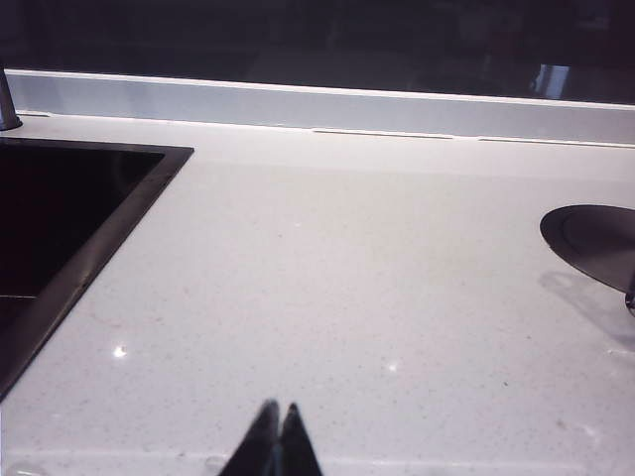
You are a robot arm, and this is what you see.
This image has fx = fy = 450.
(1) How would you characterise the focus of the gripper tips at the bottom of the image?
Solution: Blurred and out of focus
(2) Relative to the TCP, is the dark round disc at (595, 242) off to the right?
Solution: yes
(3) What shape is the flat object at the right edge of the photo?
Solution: It appears to be round, although it is partly cut off by the edge of the photo.
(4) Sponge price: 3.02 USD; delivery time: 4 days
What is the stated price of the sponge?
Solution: 3.02 USD
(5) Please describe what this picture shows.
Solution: The picture shows a pale speckled countertop with a dark recessed area resembling a sink on the left, a dark disc-like object on the right, dark glass behind, and the tips of a gripper at the bottom.
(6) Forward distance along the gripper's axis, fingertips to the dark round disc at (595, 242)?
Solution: Approx. 26.8 cm.
